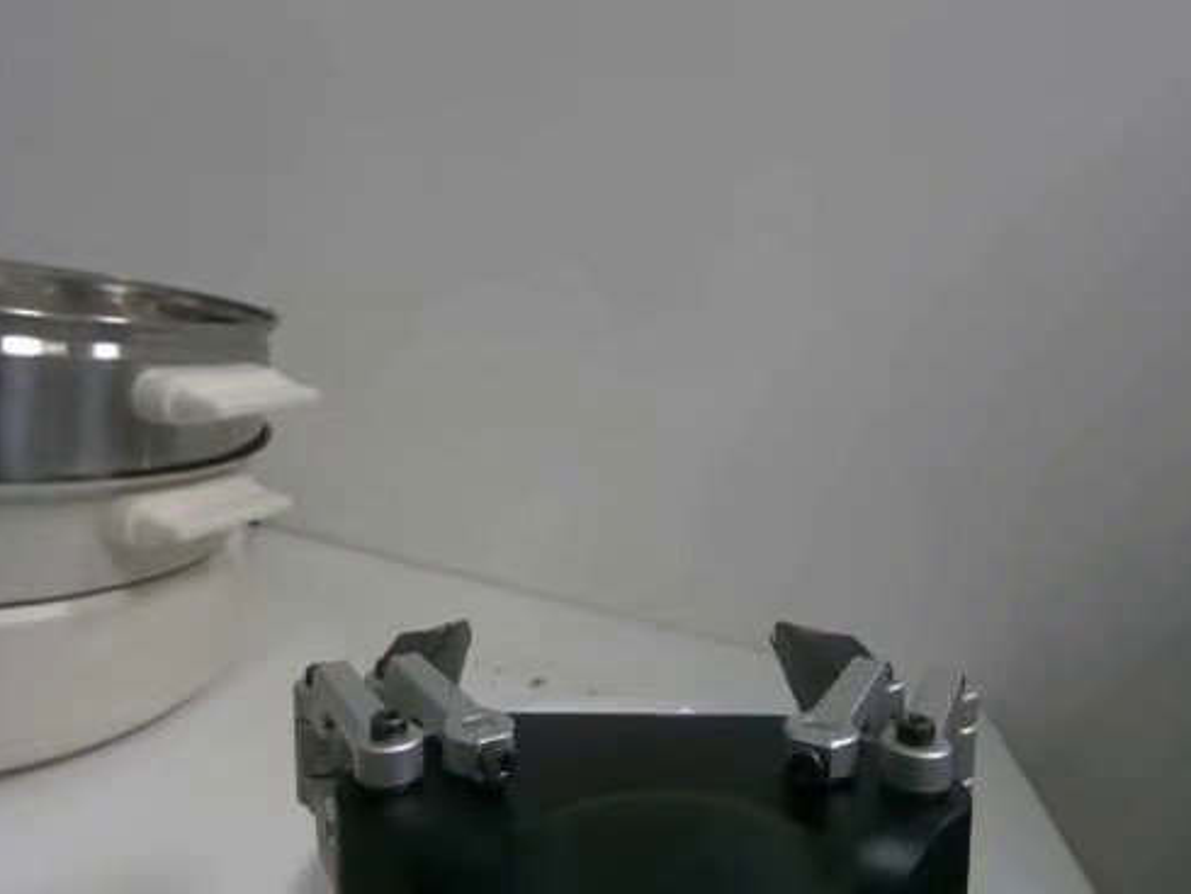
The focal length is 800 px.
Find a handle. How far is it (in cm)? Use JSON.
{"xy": [181, 394], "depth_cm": 35.7}
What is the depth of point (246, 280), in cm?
73.0
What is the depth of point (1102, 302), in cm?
58.5
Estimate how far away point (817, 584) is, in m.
0.66
